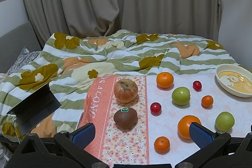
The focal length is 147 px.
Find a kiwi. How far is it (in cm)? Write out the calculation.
Position in the image: (125, 118)
Endpoints: (115, 124), (137, 113)
Span in the image = √((137 − 115)² + (124 − 113)²) = 25 px
Physical span ≈ 6.1 cm
Depth = focal length × physical span / span in the image = 147 × 6.1 / 25 = 35.9 cm
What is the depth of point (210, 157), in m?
0.068
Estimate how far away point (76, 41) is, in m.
1.059
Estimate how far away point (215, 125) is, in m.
0.356
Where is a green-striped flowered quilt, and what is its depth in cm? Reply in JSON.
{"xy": [123, 56], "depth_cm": 102.6}
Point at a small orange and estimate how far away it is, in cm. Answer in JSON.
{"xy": [161, 143], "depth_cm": 30.1}
